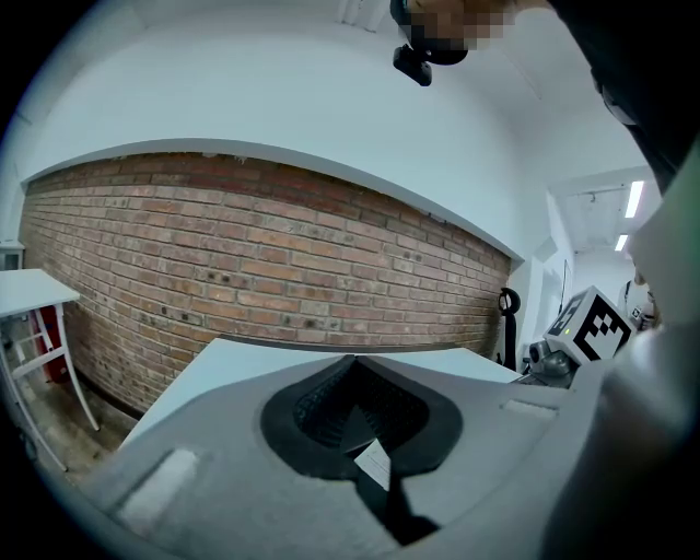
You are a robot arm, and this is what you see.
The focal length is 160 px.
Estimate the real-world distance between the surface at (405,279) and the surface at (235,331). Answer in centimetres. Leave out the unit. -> 73.9
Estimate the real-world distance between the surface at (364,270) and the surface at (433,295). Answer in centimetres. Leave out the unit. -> 41.0
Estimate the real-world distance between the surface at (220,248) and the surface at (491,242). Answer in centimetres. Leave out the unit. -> 137.9
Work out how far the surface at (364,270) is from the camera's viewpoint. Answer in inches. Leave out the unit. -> 26.6
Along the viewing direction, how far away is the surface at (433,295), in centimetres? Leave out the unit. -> 80.1
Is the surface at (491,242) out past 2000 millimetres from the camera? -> no
